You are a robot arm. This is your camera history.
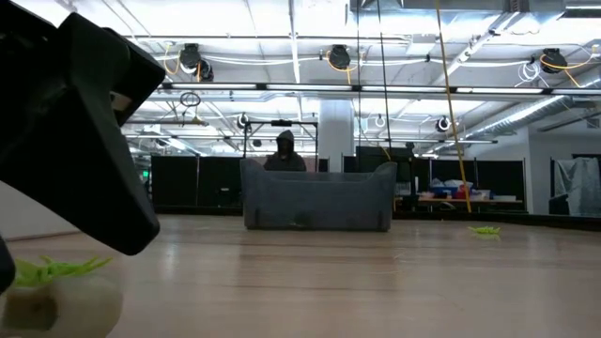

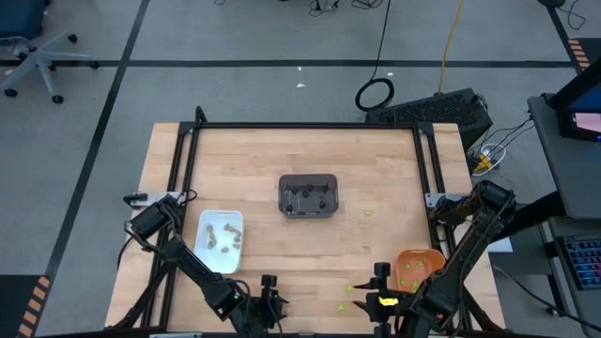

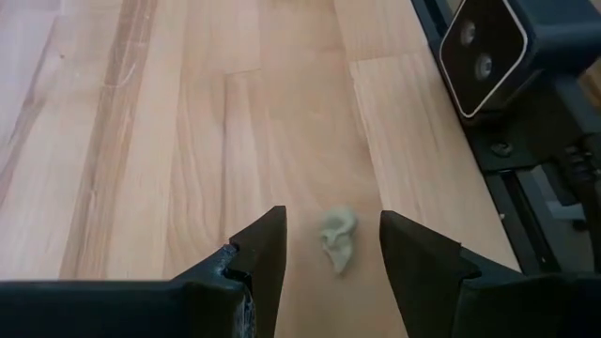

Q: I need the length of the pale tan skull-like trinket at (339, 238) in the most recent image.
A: approx. 24 millimetres
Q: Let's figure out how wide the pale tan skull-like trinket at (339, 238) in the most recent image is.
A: approx. 13 millimetres
